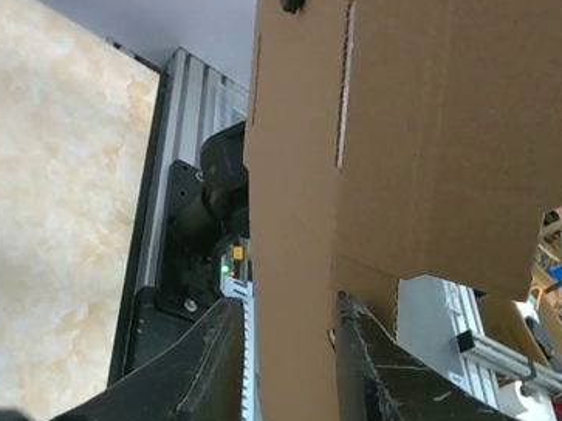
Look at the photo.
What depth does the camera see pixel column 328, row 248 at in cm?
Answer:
~16.2 cm.
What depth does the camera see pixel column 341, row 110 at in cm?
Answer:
~15.2 cm.
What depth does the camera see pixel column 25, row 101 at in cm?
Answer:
~60.3 cm.
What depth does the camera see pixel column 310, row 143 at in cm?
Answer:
~18.0 cm.
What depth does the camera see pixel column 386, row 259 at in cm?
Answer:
~14.2 cm.
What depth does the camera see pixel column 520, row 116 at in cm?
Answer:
~11.4 cm.
